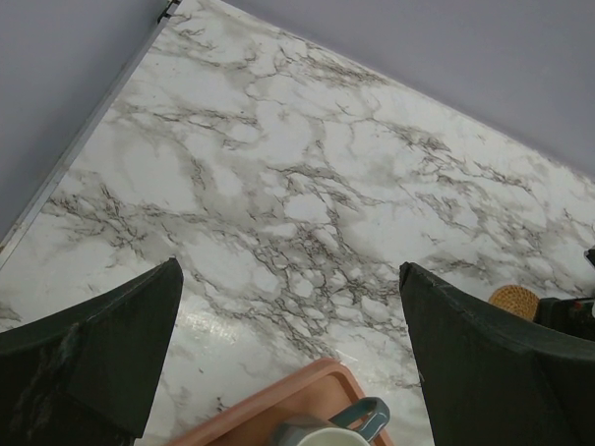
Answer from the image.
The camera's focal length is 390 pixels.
Q1. Checking: how far is the grey-blue cup at 333,436 from my camera right now in meters?
A1. 0.284 meters

Q2. Which is closer to where the photo was taken from, the spot at 408,185 or the spot at 495,408?
A2. The spot at 495,408

Q3. Measure how much further back the spot at 89,136 is relative to the spot at 546,302. Measure in meters.
A3. 0.063 meters

Q4. The spot at 370,46 — depth in meters?
A4. 0.552 meters

Q5. What depth would a depth sensor at the camera report for the spot at 372,165 in meters?
A5. 0.522 meters

Q6. What distance is the spot at 461,212 from the camera at in meters?
A6. 0.531 meters

Q7. how far away is the grey-blue cup at 333,436 from the spot at 546,302
Measure in meters.
A7. 0.260 meters

